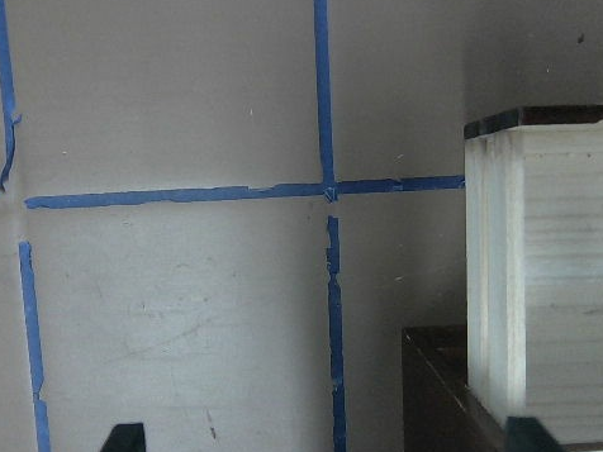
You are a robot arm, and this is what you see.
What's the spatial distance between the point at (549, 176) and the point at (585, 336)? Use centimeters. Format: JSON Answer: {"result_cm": 9.6}
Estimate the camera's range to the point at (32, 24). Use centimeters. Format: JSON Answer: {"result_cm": 43.2}
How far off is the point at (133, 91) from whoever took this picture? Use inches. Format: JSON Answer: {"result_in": 17.4}
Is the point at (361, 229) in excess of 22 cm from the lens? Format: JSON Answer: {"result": true}
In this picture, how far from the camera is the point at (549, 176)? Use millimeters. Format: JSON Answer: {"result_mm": 344}
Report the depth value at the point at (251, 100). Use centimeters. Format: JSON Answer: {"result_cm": 44.7}
